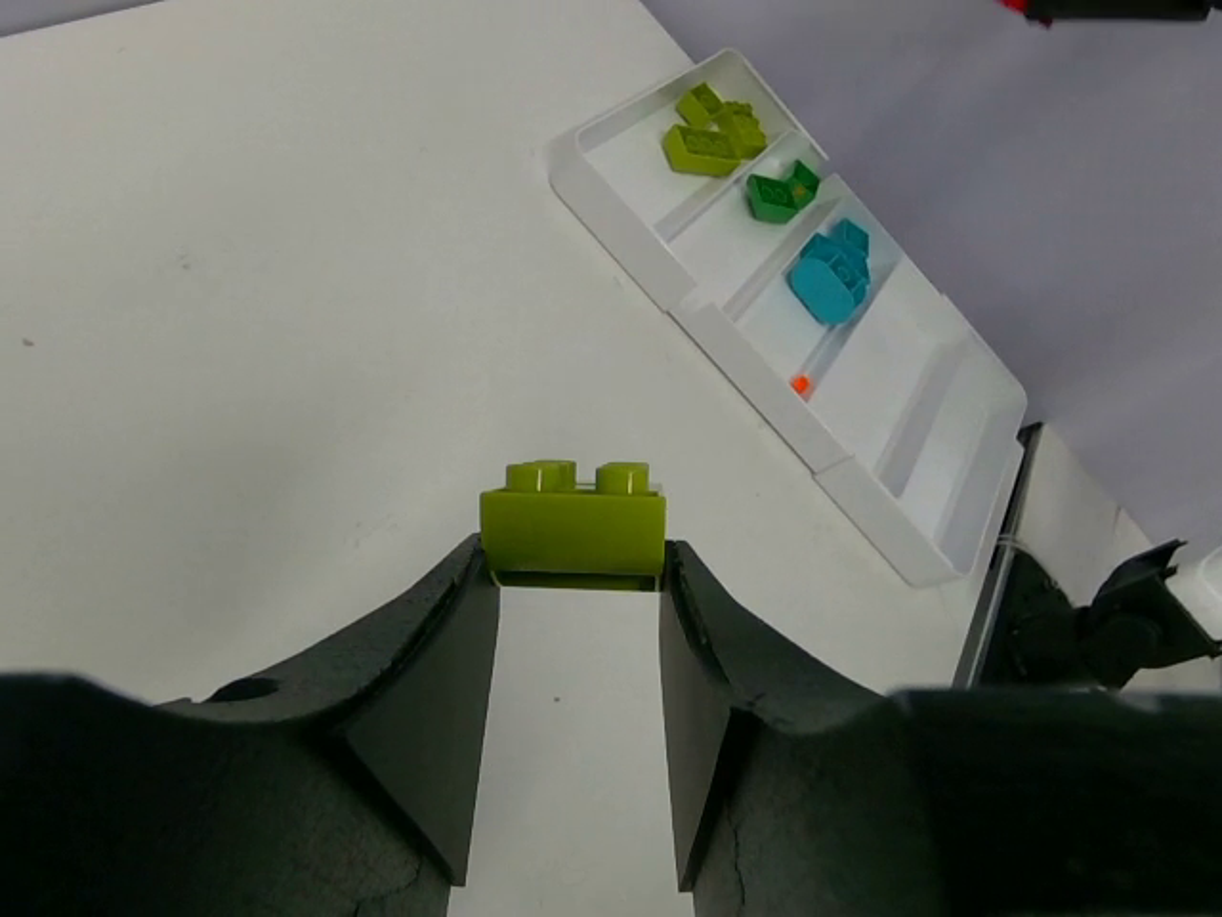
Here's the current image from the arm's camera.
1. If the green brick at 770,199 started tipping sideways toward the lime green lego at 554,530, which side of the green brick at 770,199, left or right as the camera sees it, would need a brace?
left
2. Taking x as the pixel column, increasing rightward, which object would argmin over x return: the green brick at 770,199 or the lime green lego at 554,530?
the lime green lego
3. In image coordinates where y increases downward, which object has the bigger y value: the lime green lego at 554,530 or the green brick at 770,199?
the lime green lego
